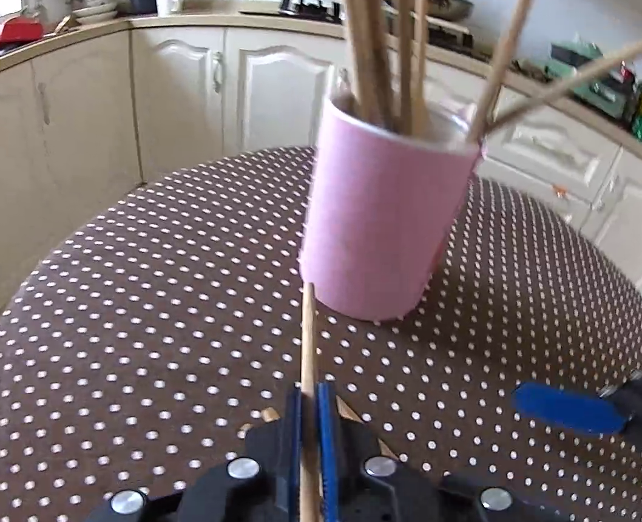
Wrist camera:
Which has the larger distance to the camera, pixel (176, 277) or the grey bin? I'd need a view that shows the grey bin, and this one doesn't.
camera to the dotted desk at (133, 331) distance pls 18.0 centimetres
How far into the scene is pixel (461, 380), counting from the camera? 18.8 centimetres
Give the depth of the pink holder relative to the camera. 17.0 centimetres
